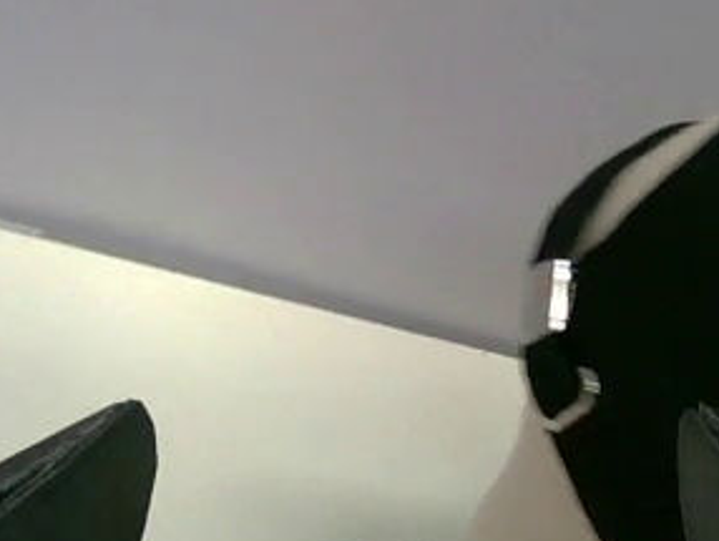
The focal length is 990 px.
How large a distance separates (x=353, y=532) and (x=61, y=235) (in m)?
0.26

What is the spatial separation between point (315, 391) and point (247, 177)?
0.14 metres

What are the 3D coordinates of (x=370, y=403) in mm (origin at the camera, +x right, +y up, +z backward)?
(8, -87, -641)

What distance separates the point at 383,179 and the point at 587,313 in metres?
0.35

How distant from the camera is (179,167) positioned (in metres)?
0.58

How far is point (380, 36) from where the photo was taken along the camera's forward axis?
1.617 feet

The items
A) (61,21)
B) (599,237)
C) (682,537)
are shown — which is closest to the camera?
(682,537)

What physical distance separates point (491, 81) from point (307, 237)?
17.2 cm

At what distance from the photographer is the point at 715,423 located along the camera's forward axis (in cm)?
13.0

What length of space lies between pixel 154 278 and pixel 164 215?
42mm

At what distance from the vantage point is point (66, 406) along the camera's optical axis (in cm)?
56.7

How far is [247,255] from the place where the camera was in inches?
25.38

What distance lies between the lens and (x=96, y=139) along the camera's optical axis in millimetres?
567

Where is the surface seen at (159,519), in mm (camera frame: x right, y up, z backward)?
(-109, -137, -551)

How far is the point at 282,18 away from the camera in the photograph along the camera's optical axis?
0.49 m

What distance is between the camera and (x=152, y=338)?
0.61 m

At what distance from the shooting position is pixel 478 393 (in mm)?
677

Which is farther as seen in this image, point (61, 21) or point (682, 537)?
point (61, 21)

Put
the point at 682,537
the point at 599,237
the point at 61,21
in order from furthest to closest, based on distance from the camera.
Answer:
the point at 61,21, the point at 599,237, the point at 682,537

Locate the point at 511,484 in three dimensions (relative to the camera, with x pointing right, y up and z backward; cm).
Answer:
(5.0, -7.0, -31.9)

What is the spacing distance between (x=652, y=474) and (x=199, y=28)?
35.4 centimetres

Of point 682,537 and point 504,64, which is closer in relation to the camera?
point 682,537

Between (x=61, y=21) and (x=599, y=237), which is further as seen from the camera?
(x=61, y=21)
